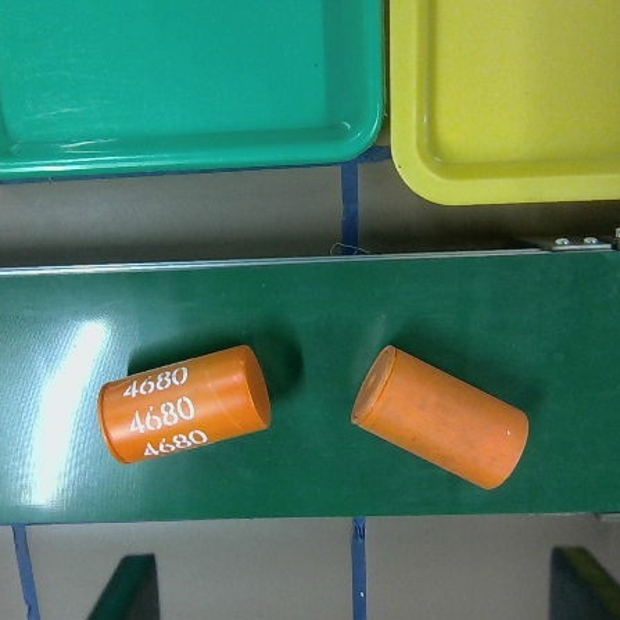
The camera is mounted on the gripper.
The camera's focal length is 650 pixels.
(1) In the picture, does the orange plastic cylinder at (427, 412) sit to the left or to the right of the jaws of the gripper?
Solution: Right
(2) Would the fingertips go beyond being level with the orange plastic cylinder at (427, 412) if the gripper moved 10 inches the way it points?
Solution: Yep
